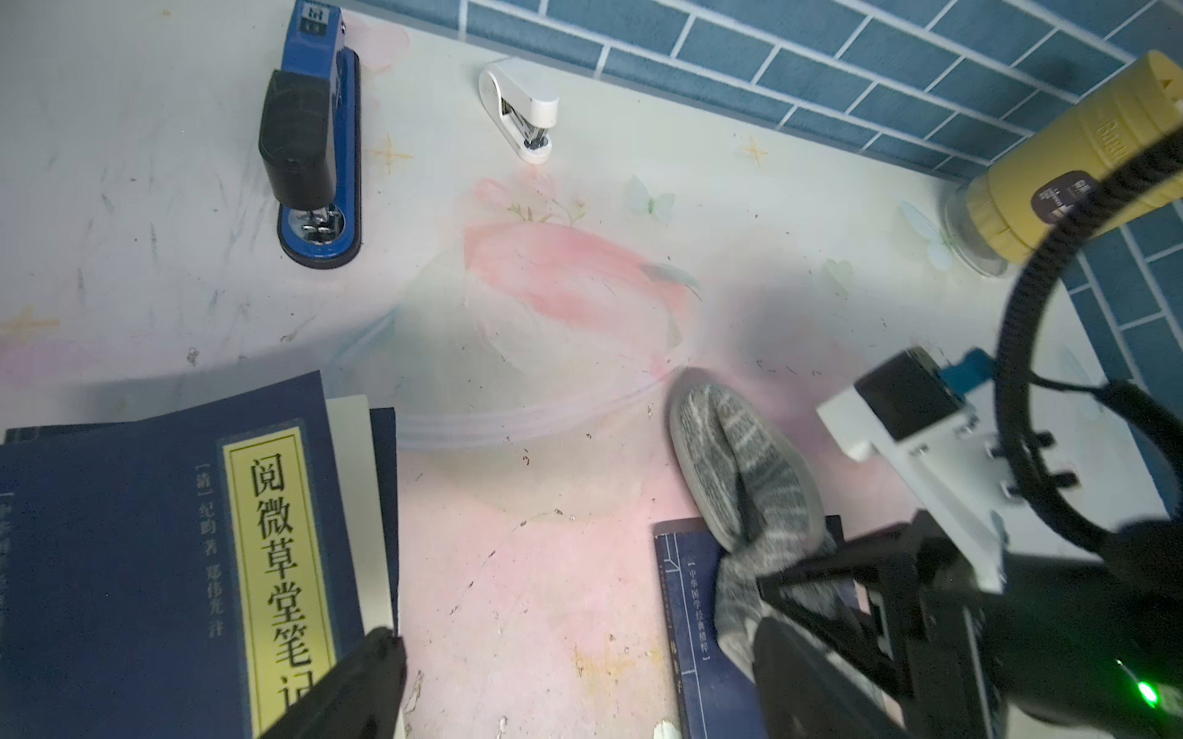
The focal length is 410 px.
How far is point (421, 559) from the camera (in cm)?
21.0
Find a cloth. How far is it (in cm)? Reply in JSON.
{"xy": [743, 474], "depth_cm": 25.8}
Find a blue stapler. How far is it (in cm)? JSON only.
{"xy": [313, 148], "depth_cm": 19.3}
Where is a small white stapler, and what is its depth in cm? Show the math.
Location: (522, 109)
Edges: (497, 126), (550, 87)
Size in the image = √((550 − 497)² + (126 − 87)²) = 66 px
Real size ≈ 4.8 cm
Depth = focal length × real size / size in the image = 410 × 4.8 / 66 = 29.8 cm
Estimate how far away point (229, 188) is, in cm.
23.5
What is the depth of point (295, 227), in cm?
22.9
